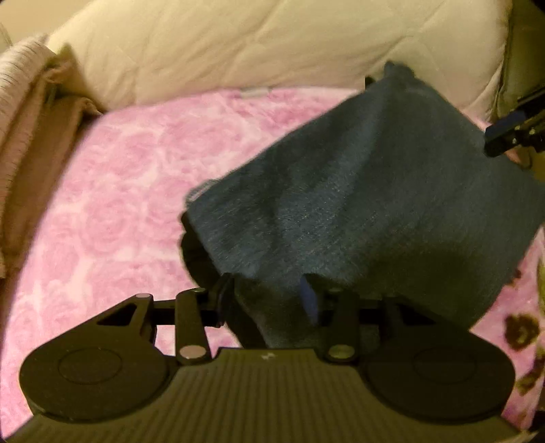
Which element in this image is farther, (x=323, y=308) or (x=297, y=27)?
(x=297, y=27)

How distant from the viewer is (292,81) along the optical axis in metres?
0.328

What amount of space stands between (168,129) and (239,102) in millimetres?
134

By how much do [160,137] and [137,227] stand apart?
0.173 metres

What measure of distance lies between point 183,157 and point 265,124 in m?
0.133

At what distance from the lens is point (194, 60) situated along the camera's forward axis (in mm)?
318

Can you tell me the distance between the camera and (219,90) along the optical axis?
1.188 feet

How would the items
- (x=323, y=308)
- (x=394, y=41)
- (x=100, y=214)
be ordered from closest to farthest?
(x=323, y=308)
(x=394, y=41)
(x=100, y=214)

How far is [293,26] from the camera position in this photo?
0.854 feet

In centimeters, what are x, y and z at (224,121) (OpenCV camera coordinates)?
(-7.6, -16.4, 37.2)

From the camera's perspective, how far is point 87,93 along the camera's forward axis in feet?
1.214

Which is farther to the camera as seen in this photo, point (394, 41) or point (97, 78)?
point (97, 78)

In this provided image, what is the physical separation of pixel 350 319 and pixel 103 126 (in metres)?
0.569

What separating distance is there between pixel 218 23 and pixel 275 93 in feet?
0.472

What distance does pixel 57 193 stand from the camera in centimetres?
37.6

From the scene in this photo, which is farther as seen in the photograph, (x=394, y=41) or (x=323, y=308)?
(x=394, y=41)

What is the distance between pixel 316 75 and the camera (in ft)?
1.026

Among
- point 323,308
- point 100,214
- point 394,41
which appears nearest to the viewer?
point 323,308

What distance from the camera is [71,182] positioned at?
39.0 centimetres

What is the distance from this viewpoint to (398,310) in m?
0.081

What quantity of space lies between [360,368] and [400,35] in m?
0.373

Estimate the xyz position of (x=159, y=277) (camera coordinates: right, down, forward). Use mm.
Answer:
(-135, 62, 279)

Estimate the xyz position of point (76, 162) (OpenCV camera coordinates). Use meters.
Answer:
(-0.415, -0.134, 0.403)
